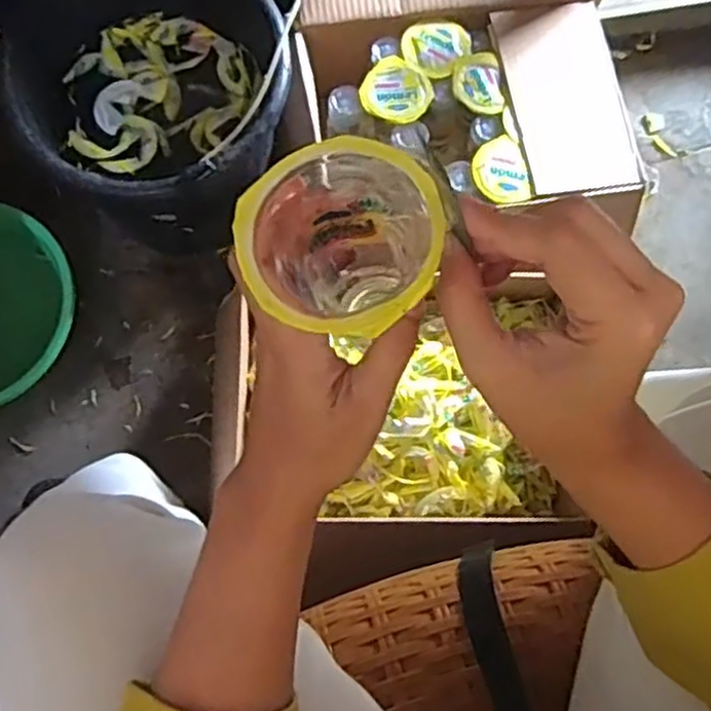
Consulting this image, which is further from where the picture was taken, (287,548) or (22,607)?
(22,607)

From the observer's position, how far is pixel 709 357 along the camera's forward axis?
86.7 centimetres

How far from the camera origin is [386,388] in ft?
0.95

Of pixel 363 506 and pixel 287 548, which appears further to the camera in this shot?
pixel 363 506

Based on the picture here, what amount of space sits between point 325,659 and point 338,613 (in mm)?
79

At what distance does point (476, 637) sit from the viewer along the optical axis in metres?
0.45

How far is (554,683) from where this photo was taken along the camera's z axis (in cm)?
44.9

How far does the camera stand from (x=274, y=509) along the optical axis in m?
0.31

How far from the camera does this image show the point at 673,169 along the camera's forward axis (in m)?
0.92

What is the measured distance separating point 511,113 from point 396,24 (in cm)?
16.5

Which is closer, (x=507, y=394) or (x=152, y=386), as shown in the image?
(x=507, y=394)

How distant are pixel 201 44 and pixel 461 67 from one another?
11.02 inches

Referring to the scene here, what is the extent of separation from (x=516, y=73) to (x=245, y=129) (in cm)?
32.7

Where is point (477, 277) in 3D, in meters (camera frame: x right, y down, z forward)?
(0.044, -0.028, 0.266)

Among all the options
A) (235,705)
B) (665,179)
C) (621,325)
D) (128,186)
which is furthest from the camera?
(665,179)

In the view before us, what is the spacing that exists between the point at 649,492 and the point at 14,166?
76.2cm

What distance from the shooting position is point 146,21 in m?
0.79

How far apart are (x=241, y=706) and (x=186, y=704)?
0.073ft

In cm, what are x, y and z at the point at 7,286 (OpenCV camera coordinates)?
(-36.6, -7.3, 77.5)

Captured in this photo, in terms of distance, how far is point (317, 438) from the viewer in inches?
11.59

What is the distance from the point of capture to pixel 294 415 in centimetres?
29.2

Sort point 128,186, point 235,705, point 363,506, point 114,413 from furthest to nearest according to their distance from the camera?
point 114,413, point 363,506, point 128,186, point 235,705

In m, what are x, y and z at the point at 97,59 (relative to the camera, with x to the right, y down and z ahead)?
(-0.271, -0.311, 0.773)
